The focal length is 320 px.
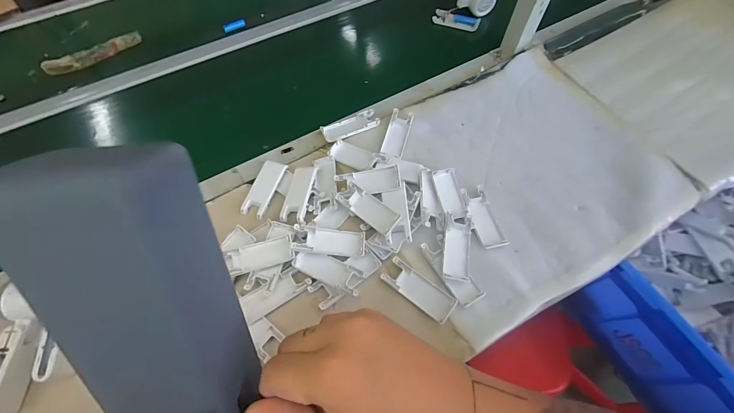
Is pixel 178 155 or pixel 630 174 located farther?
pixel 630 174

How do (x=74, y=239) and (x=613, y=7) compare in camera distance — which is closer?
(x=74, y=239)

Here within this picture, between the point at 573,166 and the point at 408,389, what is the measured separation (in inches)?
20.25

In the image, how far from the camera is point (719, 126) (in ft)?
2.071

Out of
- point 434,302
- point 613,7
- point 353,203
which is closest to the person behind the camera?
point 434,302

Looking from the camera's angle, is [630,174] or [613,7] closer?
[630,174]

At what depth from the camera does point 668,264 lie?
64.1 centimetres

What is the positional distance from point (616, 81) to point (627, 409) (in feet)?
2.861

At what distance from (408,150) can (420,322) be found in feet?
0.941

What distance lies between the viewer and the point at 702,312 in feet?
2.146

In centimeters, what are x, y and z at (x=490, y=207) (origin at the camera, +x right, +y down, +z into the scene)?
(19.6, 0.1, 50.8)

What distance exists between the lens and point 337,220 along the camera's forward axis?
0.499 m

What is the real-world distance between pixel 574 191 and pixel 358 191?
0.350 meters

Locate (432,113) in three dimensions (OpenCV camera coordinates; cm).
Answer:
(12.4, -17.4, 60.2)

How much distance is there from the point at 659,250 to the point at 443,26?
0.658 meters

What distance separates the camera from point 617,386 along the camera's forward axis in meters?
0.864

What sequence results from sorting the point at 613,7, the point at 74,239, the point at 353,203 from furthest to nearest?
the point at 613,7 > the point at 353,203 > the point at 74,239

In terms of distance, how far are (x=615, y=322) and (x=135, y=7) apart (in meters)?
1.271

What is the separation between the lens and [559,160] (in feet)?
1.790

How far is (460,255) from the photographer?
0.462 meters

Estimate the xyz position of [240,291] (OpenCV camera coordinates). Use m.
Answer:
(-0.179, 0.121, 0.454)

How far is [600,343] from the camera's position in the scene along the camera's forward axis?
2.164ft

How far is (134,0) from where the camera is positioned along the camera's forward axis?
0.804 meters
